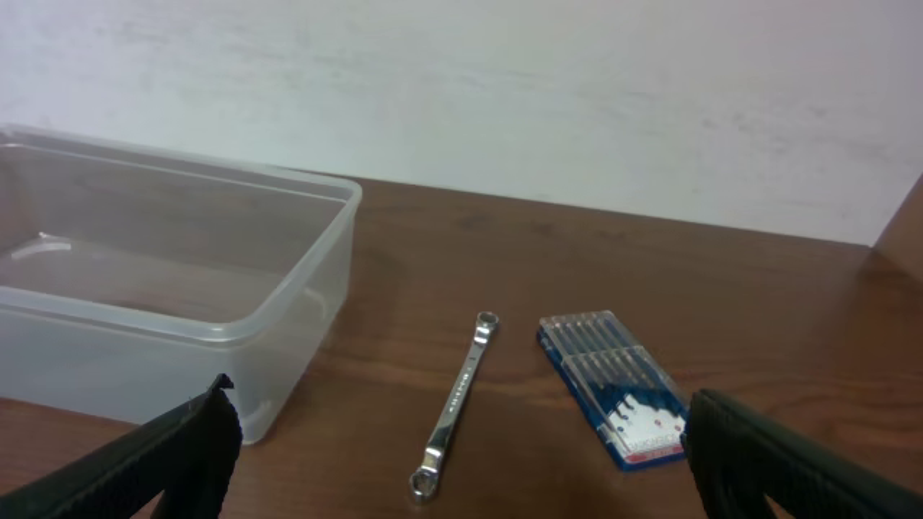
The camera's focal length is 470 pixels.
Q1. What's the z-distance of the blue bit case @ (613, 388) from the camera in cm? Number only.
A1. 33

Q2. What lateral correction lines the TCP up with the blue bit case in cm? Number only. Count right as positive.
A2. 11

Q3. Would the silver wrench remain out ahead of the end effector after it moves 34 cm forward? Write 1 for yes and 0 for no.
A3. 0

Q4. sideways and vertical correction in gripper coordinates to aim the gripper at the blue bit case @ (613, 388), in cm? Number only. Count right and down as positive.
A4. [11, 15]

